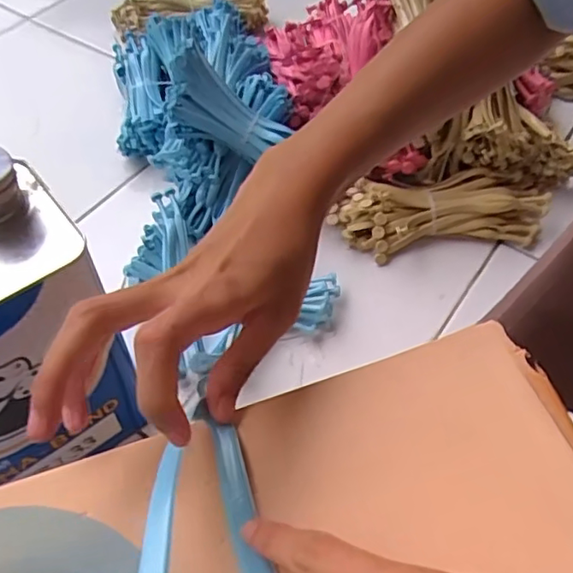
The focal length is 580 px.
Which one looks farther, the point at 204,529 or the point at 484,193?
the point at 484,193

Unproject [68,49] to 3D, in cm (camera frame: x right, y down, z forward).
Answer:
(-31.7, -34.5, 83.3)

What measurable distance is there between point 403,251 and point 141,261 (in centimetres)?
27.5

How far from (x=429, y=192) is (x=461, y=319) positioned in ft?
0.46

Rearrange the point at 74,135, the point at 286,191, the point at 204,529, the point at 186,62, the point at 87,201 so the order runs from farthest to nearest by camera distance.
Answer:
the point at 87,201 > the point at 74,135 > the point at 186,62 > the point at 286,191 > the point at 204,529

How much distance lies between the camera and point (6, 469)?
41.7 centimetres

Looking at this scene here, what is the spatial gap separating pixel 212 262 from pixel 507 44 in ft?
0.67

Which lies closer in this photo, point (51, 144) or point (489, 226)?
point (489, 226)

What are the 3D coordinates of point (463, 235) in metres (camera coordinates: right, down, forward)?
(0.191, -0.056, 0.638)

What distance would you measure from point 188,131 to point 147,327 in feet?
1.45

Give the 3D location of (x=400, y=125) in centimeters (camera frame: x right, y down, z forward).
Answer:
(5.8, -8.2, 29.8)

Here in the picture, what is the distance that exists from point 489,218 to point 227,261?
0.46 metres

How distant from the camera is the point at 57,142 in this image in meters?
0.95

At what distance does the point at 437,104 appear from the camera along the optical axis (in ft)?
1.02

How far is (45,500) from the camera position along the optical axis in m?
0.24

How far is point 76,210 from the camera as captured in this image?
1070 millimetres

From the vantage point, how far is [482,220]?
626mm

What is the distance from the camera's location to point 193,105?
1.908 feet

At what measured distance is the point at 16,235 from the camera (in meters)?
0.35

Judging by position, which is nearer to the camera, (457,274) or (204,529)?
(204,529)

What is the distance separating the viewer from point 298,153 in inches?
10.98

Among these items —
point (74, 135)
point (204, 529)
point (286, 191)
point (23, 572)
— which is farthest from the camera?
point (74, 135)

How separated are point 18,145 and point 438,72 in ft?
2.68
